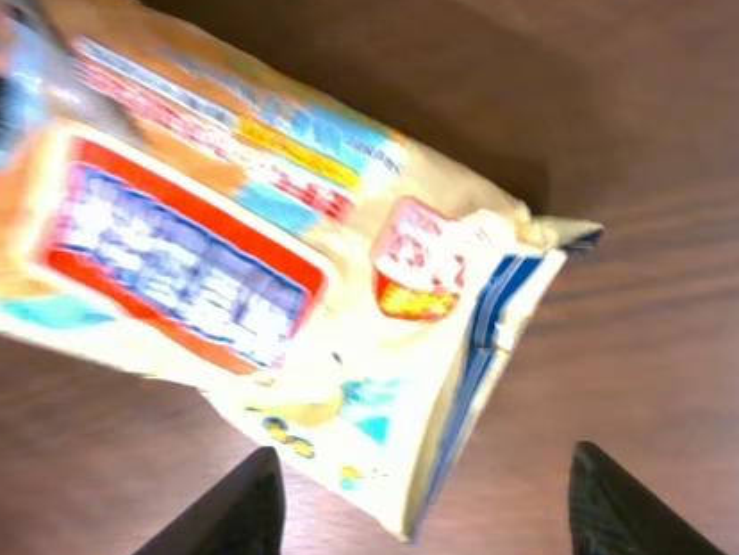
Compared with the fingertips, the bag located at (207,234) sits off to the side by 0.055 m to the left.
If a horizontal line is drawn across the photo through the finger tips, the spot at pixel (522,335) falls above it.
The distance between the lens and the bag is 0.146 m.
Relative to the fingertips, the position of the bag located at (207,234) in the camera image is higher.
